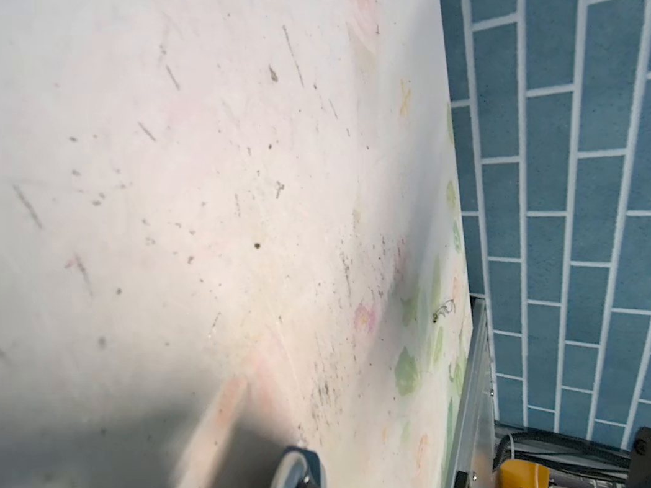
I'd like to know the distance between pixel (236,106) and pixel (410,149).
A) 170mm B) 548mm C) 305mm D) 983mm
A
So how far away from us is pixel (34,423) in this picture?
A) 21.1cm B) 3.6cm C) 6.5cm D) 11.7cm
C
